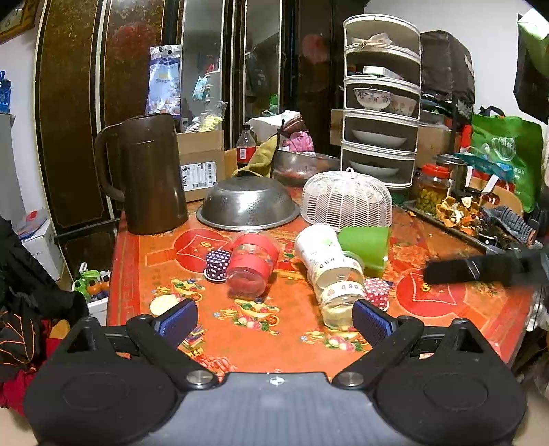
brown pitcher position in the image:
(146, 175)
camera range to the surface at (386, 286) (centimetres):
31.6
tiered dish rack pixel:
(381, 103)
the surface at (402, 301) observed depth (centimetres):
33.6
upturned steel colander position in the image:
(248, 208)
